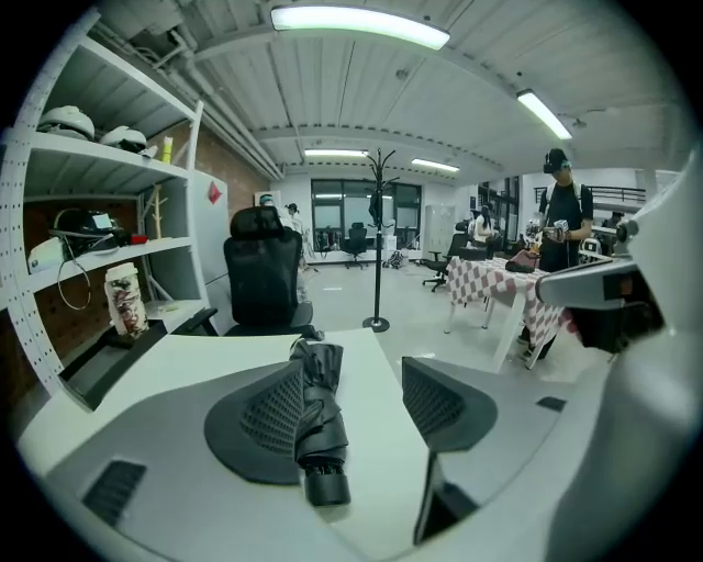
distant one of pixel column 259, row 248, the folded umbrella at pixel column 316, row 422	Pixel column 259, row 248.
